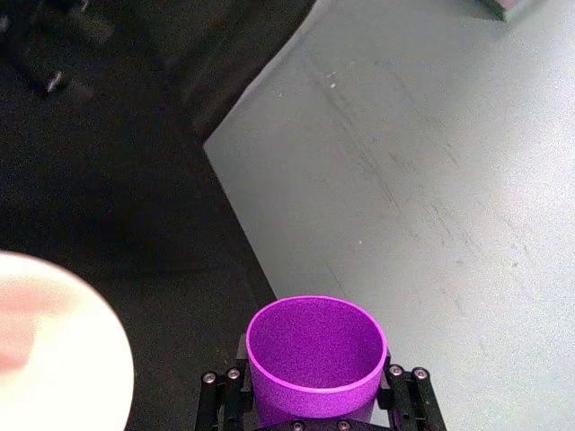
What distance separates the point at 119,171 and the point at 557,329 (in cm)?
66.0

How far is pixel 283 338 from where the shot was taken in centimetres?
15.8

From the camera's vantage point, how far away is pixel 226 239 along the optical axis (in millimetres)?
467

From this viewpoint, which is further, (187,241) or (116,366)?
(187,241)

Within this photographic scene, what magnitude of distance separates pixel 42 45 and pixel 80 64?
0.043 metres

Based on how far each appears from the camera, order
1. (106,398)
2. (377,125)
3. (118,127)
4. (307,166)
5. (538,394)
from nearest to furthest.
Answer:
1. (106,398)
2. (118,127)
3. (538,394)
4. (377,125)
5. (307,166)

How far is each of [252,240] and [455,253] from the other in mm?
459

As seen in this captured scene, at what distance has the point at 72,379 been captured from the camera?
0.217 metres

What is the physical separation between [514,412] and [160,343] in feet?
1.885

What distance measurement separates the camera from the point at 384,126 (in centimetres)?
70.5

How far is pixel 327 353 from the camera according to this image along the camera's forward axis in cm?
16.0

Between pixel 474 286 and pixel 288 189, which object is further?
pixel 288 189

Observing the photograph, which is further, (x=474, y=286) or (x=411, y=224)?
(x=411, y=224)

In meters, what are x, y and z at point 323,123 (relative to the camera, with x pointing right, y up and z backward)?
(0.081, 0.204, -0.779)

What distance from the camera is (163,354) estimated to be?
1.028 ft

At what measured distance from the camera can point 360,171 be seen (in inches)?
28.63

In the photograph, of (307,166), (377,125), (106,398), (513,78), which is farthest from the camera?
(307,166)

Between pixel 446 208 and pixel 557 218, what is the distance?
0.532ft

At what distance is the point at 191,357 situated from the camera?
1.088 ft

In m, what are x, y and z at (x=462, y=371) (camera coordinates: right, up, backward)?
(0.303, -0.269, -0.607)

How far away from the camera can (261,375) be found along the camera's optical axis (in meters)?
0.124

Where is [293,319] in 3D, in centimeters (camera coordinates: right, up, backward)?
(0.3, -4.6, -15.9)

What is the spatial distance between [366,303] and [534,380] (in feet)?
0.952
